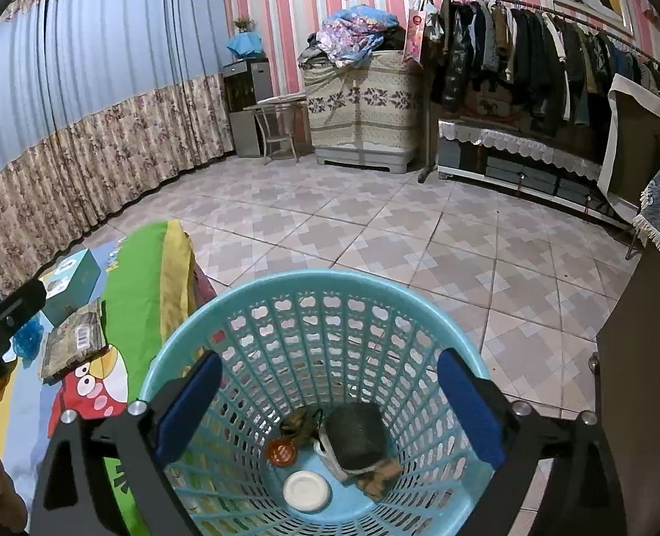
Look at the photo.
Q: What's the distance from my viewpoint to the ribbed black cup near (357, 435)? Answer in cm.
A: 26.9 centimeters
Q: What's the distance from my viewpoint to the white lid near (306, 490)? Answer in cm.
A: 26.1 centimeters
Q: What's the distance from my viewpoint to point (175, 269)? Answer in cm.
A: 37.2 centimeters
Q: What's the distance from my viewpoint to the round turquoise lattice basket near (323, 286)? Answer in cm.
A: 25.0 centimeters
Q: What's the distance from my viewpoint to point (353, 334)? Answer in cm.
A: 27.2 centimeters
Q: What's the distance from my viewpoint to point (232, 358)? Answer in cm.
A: 24.9 centimeters
